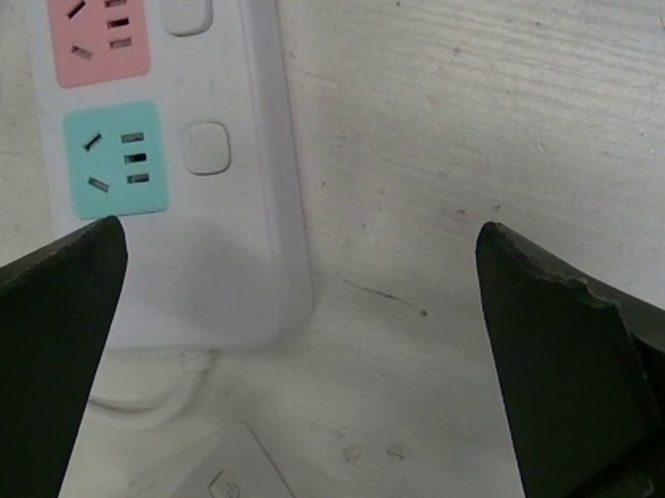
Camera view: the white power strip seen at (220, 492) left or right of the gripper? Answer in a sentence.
Horizontally, the white power strip seen at (220, 492) is offset from the gripper to the left.
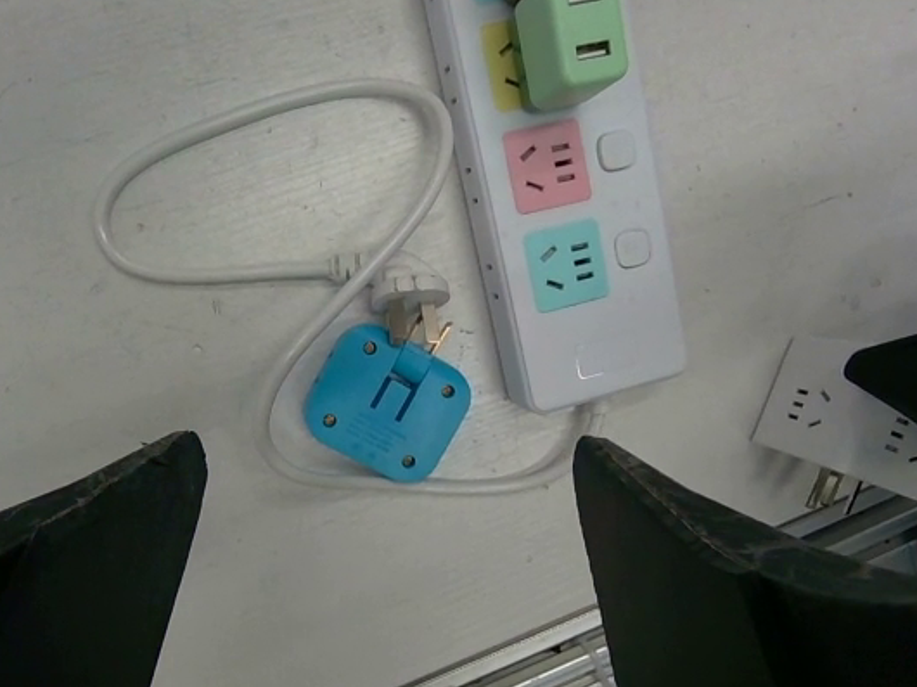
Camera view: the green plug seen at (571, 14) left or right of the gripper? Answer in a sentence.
Horizontally, the green plug seen at (571, 14) is offset from the gripper to the right.
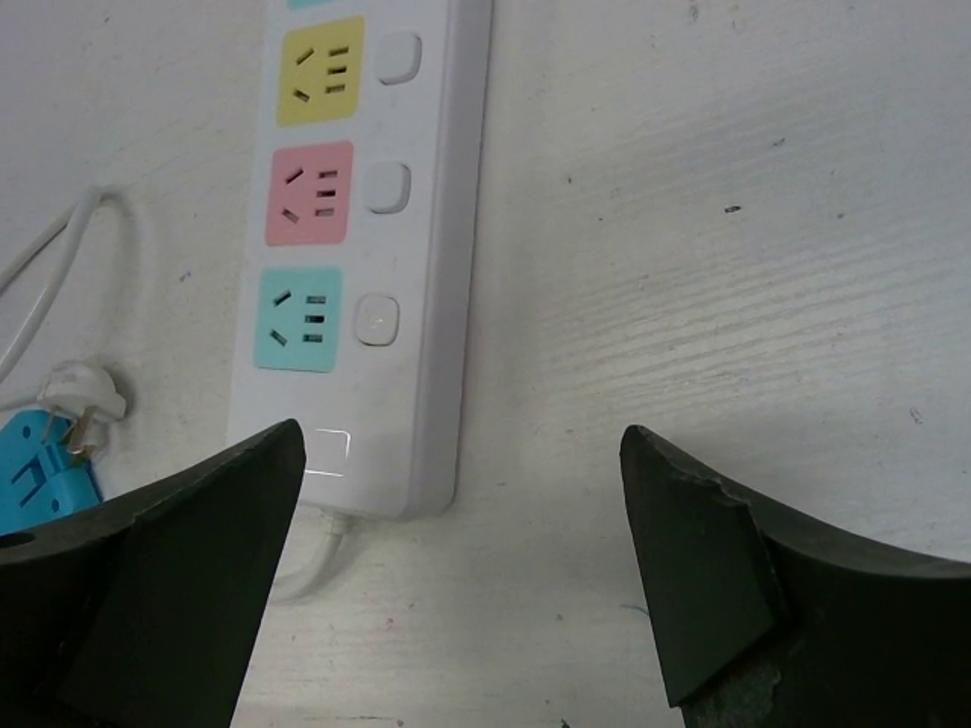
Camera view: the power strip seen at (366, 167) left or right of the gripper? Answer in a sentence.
Horizontally, the power strip seen at (366, 167) is offset from the gripper to the left.
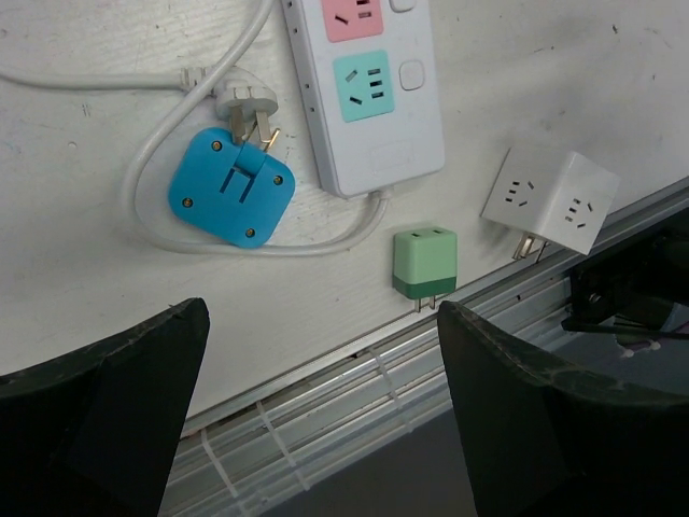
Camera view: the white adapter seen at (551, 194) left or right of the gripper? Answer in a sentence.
Horizontally, the white adapter seen at (551, 194) is offset from the gripper to the right.
